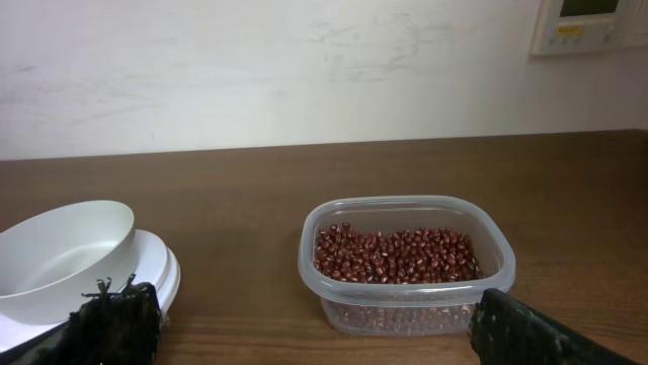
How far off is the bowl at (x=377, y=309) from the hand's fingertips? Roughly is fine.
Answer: about 6 inches
